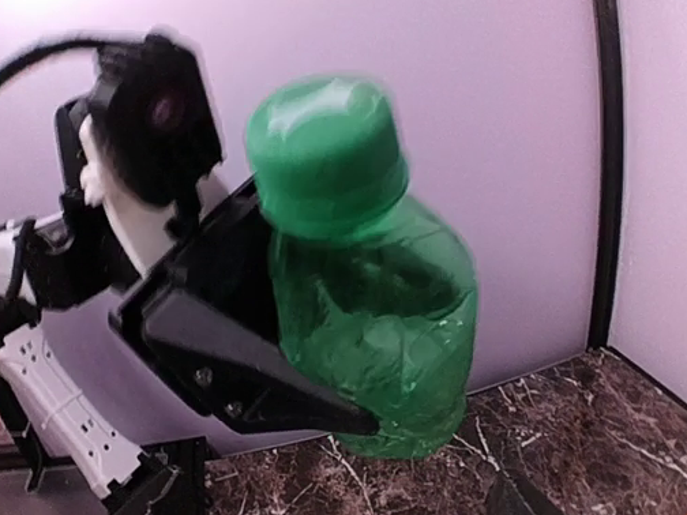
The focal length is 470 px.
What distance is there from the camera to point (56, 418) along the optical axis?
0.39 meters

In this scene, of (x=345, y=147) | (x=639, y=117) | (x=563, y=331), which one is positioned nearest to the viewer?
(x=345, y=147)

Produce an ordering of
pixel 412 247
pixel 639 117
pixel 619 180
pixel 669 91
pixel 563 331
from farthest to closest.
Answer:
pixel 563 331 > pixel 619 180 > pixel 639 117 > pixel 669 91 > pixel 412 247

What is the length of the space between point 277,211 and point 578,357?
0.79 metres

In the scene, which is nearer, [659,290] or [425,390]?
[425,390]

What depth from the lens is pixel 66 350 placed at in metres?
0.58

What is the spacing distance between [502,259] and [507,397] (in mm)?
215

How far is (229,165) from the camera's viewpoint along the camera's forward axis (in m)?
0.55

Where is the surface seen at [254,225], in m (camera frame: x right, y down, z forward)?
(-0.034, -0.012, 0.176)

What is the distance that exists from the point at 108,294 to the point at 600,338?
83.0 centimetres

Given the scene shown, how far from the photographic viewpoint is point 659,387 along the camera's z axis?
61.4cm

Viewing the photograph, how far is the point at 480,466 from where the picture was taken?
0.56 m

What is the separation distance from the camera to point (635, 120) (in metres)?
0.61

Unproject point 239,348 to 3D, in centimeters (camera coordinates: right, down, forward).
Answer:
(-3.2, 2.8, 13.9)

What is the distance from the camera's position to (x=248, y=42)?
1.655 feet

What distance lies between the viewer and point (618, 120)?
2.097ft

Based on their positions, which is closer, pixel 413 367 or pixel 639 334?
pixel 413 367

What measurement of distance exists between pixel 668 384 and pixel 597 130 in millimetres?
437

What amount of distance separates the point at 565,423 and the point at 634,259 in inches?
11.87

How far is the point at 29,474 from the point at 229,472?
0.35m

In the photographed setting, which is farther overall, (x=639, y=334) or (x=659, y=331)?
(x=639, y=334)

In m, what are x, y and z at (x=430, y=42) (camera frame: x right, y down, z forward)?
(0.113, -0.278, 0.556)

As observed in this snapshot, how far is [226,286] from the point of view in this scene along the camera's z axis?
0.17m
